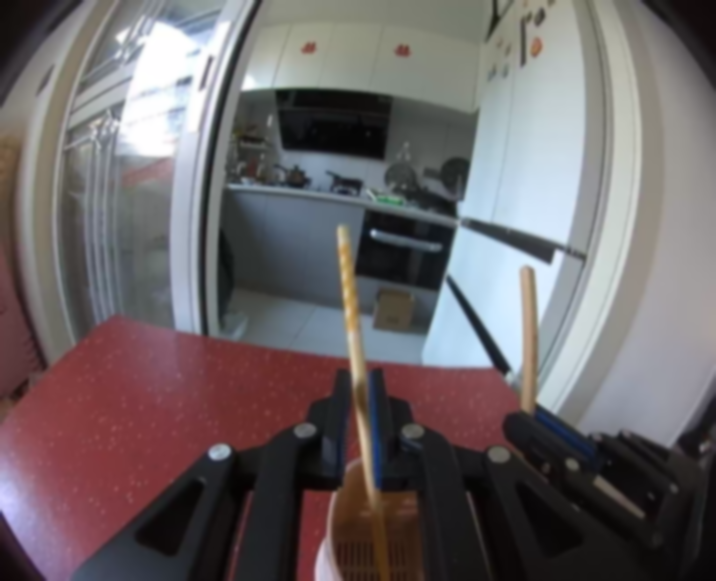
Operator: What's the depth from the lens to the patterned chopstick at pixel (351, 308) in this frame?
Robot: About 140 mm
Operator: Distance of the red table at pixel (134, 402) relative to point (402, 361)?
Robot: About 1380 mm
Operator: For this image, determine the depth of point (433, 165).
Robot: About 2028 mm
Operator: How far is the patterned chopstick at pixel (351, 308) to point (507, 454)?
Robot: About 99 mm
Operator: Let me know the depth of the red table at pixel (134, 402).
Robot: About 240 mm
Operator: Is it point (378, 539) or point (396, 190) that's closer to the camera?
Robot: Point (378, 539)
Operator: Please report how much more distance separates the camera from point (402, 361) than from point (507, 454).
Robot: About 1444 mm
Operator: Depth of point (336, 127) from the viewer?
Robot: About 1917 mm
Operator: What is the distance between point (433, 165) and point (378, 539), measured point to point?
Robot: About 2387 mm
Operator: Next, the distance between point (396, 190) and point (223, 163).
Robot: About 1933 mm
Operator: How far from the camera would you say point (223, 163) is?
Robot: About 385 mm
